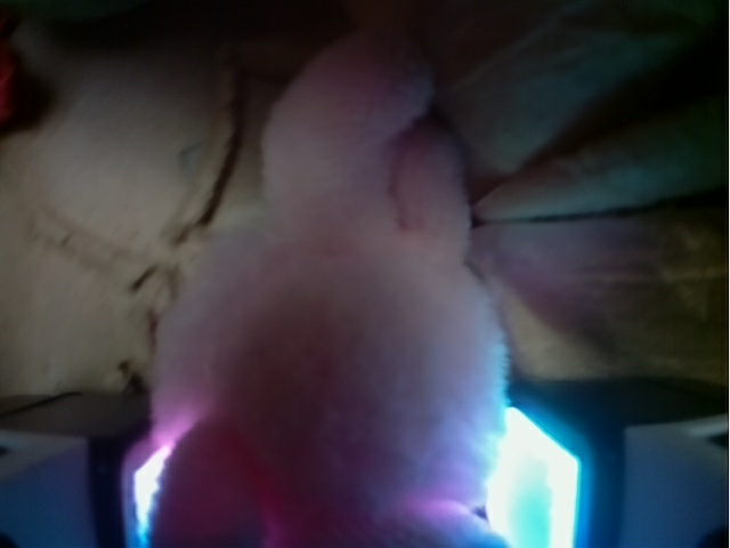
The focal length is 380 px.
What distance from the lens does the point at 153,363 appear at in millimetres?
58

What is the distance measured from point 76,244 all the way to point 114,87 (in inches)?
1.04

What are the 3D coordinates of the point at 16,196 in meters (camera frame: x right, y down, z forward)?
(-0.055, -0.014, 0.058)

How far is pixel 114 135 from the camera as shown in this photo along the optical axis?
0.192 ft

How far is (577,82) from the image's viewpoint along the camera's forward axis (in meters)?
0.05

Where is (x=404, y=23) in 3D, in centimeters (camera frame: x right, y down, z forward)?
(0.9, -3.8, 5.4)

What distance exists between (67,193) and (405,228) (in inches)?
2.15

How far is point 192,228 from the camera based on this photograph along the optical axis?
59 mm

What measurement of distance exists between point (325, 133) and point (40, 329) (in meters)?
0.06

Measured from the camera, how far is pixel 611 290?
0.191 feet

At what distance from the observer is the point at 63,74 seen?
0.06 m

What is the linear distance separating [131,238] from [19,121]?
0.03m

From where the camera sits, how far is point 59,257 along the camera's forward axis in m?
0.06

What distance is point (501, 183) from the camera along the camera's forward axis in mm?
57

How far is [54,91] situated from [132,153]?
0.02 m

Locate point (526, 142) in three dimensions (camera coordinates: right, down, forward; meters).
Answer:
(0.028, -0.021, 0.056)

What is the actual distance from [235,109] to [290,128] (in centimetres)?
1.2

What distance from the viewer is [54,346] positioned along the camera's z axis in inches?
2.28
